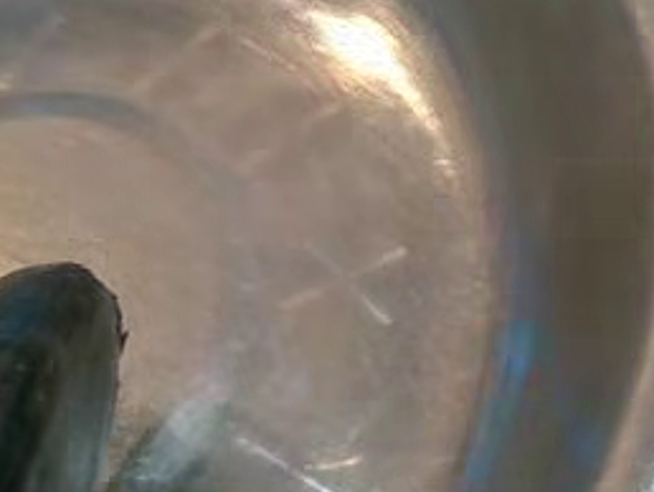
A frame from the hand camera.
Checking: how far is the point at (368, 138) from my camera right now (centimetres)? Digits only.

13.5

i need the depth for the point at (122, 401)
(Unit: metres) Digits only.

0.120

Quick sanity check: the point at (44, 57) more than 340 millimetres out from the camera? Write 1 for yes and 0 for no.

0

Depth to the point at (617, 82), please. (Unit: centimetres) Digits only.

9.7

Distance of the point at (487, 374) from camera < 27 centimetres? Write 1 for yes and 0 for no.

1

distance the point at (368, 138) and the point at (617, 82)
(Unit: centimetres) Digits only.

4.3

